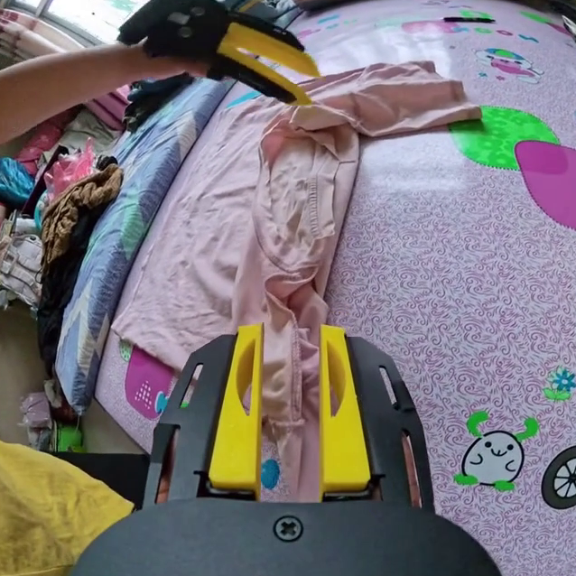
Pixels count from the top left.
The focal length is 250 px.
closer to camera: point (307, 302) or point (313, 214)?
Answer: Point (307, 302).
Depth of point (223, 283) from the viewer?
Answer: 40.2 cm.
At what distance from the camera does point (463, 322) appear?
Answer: 22.3 cm.
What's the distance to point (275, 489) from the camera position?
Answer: 23.4 cm.
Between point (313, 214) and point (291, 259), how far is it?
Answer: 7.5 cm.
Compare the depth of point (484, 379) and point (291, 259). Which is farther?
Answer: Point (291, 259).
